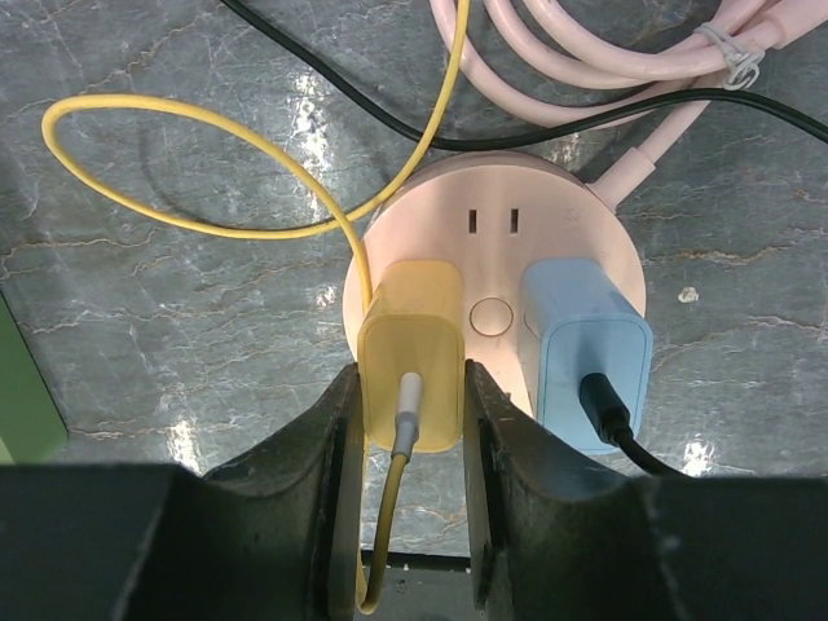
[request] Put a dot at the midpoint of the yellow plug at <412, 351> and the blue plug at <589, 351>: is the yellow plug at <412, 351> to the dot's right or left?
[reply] left
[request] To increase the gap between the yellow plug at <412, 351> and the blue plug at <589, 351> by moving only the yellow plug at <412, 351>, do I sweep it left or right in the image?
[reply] left
